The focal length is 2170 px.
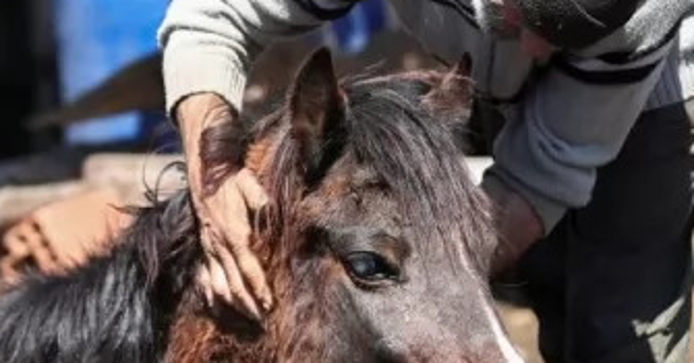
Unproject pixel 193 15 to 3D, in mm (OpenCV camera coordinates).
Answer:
(-296, -319, 4182)

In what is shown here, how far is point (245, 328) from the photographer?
3713 mm

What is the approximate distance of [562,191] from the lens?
13.3ft

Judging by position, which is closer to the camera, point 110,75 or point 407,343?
point 407,343

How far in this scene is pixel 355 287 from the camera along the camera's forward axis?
3536 mm

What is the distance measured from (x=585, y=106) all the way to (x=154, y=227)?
2.68 feet

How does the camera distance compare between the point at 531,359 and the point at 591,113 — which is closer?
the point at 591,113

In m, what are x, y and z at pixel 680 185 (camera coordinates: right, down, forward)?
(0.67, 0.01, 4.34)

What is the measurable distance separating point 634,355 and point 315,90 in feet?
3.75

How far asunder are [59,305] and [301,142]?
708mm

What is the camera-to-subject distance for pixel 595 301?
4.36 metres

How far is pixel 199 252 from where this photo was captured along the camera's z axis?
3798mm

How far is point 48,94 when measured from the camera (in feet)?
32.0

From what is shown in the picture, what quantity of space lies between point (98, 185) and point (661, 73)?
2.96 metres

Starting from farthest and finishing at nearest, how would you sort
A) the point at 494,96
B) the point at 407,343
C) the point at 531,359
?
the point at 531,359
the point at 494,96
the point at 407,343

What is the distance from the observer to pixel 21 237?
4652mm

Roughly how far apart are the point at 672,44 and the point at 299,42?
3.05 meters

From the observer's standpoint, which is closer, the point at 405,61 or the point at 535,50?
the point at 535,50

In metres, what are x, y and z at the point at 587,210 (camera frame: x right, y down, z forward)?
(0.48, 0.06, 4.36)

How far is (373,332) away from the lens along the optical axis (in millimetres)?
3502

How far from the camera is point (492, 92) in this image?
424cm

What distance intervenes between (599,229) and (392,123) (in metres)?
0.86

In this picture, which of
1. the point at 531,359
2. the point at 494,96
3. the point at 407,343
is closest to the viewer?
the point at 407,343
